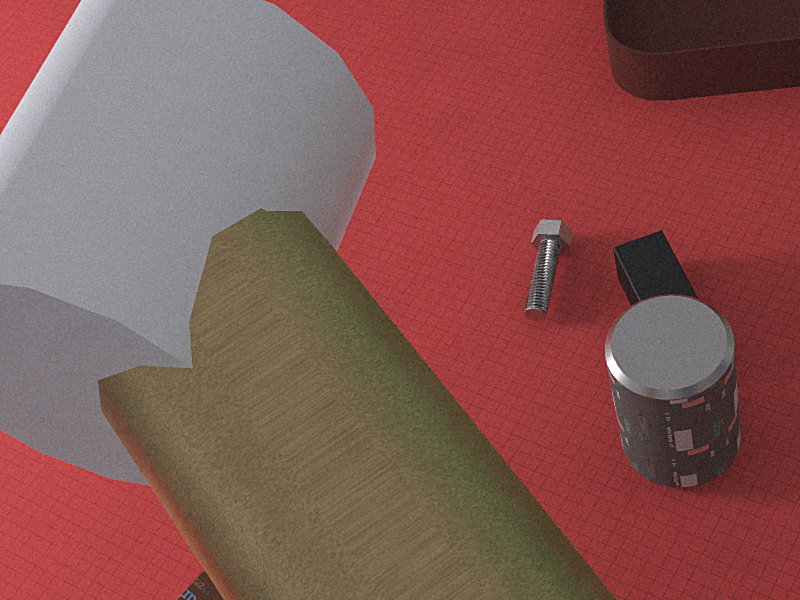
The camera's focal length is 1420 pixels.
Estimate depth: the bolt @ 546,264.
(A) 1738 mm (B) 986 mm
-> (B)
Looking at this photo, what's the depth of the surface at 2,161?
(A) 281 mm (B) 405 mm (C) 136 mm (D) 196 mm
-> (B)
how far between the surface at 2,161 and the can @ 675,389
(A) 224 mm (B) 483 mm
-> (B)
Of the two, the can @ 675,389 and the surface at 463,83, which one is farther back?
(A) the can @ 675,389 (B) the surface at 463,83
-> (B)
